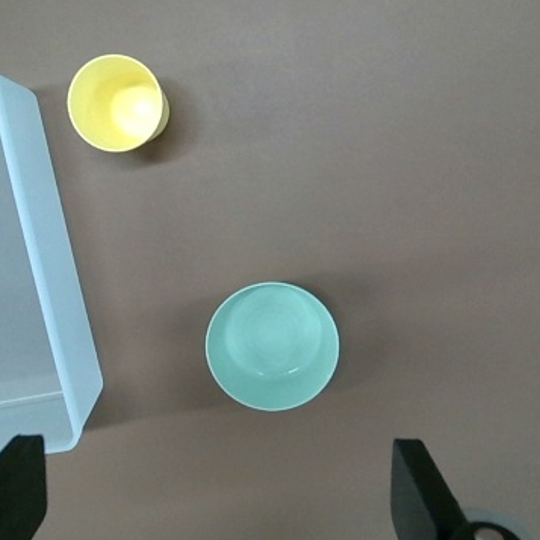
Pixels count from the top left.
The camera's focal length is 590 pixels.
(1) From this photo, how wide is the small pale mint-green bowl? Roughly is fine.
Solution: About 12 cm
(2) distance camera the small pale mint-green bowl
Roughly is fine.
Solution: About 57 cm
(3) Quick one: depth of the plain yellow plastic cup? Roughly is fine.
Solution: About 54 cm
